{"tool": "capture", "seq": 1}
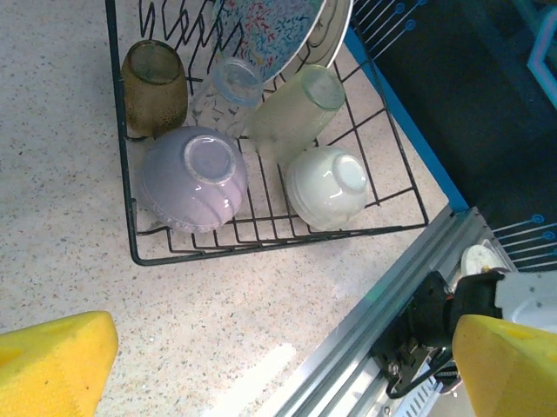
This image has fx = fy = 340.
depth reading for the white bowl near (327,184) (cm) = 40
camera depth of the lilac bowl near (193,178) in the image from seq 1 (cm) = 31
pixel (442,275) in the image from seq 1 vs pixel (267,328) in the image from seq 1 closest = pixel (267,328) in the image from seq 1
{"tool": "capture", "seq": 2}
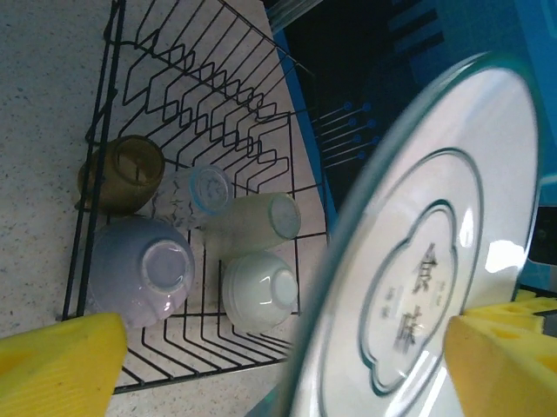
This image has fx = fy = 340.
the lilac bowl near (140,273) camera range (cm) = 30
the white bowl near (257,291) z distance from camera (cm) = 42
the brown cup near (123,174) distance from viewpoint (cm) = 30
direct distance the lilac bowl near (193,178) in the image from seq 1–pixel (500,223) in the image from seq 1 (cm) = 63
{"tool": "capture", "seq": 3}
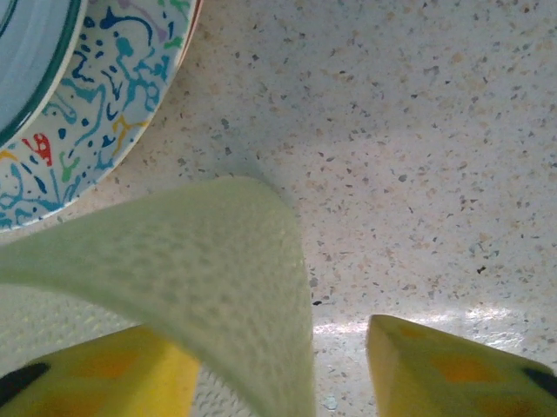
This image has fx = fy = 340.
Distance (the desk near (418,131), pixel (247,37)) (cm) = 8
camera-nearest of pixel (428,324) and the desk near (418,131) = desk near (418,131)
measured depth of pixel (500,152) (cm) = 14
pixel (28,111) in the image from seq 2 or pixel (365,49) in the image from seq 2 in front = pixel (28,111) in the image from seq 2
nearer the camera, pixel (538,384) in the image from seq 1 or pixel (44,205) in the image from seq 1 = pixel (538,384) in the image from seq 1
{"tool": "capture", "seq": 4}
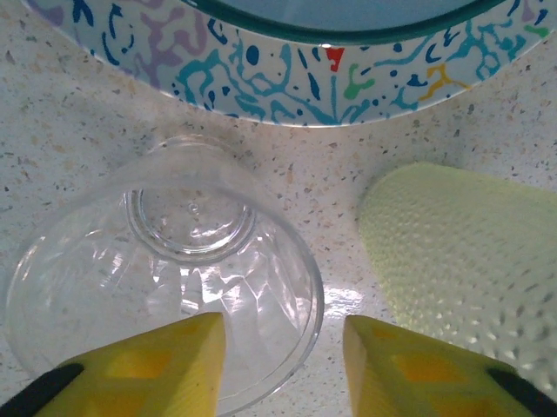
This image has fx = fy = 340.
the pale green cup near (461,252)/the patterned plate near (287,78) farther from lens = patterned plate
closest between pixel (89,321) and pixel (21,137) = pixel (21,137)
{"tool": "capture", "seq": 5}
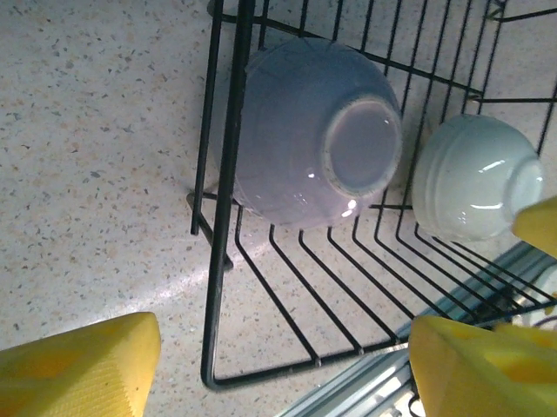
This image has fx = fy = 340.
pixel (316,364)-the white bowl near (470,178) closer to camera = pixel (316,364)
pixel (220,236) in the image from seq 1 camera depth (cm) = 39
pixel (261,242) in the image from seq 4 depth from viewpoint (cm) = 16
